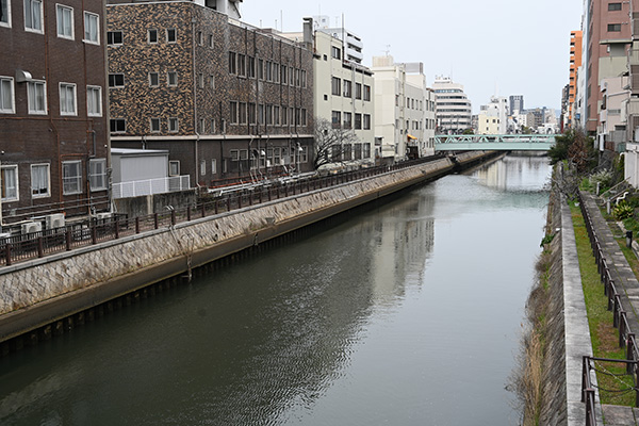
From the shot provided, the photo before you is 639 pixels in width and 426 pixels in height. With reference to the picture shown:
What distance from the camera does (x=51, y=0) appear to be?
24.8 m

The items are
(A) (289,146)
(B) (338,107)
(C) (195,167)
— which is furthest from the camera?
(B) (338,107)

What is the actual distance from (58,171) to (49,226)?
341cm

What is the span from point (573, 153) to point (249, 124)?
31.2 meters

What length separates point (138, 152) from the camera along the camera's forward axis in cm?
3197

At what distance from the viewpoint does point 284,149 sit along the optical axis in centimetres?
5188

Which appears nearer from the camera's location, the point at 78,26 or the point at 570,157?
the point at 78,26

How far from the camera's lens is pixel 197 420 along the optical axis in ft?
48.9

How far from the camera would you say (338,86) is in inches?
2539

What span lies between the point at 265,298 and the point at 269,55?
27753 mm

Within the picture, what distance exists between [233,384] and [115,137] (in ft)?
86.0

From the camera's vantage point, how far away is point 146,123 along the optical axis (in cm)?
3953

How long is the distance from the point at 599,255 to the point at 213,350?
11.7 metres

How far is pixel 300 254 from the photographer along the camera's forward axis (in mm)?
33719

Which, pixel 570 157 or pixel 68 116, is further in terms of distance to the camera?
pixel 570 157

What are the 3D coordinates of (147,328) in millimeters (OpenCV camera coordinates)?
(-5521, 3709, 21266)

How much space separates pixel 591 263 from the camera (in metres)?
21.4

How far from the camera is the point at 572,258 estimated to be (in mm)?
22328

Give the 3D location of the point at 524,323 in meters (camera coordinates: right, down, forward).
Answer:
(6.72, 3.61, 21.70)

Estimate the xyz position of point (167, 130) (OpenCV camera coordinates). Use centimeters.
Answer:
(-896, -487, 3912)

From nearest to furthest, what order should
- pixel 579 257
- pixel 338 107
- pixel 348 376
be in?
pixel 348 376
pixel 579 257
pixel 338 107

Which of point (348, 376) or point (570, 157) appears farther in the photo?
point (570, 157)

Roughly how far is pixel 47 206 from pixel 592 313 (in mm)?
19034
